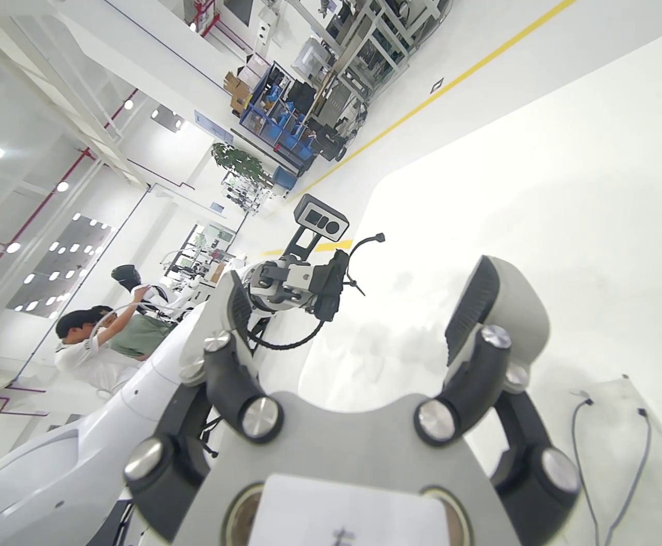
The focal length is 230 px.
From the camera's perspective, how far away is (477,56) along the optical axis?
1884 millimetres

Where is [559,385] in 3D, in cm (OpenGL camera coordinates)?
(18.2, -11.3, -20.1)

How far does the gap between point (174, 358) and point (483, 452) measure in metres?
0.369

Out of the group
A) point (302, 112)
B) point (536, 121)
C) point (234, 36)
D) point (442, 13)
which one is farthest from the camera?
point (234, 36)

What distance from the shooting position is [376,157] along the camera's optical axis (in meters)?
2.509

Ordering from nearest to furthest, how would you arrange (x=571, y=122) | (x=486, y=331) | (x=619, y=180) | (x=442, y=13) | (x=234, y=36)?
(x=486, y=331), (x=619, y=180), (x=571, y=122), (x=442, y=13), (x=234, y=36)

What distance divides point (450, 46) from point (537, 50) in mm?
1325

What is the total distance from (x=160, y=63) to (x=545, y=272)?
19.133ft

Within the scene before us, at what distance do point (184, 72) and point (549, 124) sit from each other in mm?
5648

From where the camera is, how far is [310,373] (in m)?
0.489

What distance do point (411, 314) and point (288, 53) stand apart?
5692 mm

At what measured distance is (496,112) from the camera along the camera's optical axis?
4.596ft

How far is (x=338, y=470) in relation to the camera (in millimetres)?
52

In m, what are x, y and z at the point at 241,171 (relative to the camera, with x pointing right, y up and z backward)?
(-2.414, 1.857, -5.072)

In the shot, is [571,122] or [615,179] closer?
[615,179]

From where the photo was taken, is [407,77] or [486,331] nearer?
[486,331]

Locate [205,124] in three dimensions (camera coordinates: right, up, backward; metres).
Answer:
(-2.843, 2.543, -4.483)

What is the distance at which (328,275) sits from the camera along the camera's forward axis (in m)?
0.190

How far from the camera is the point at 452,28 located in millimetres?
2538

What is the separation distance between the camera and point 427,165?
530mm

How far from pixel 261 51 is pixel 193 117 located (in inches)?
72.23

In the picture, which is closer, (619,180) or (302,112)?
(619,180)

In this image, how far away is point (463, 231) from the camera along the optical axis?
358 mm
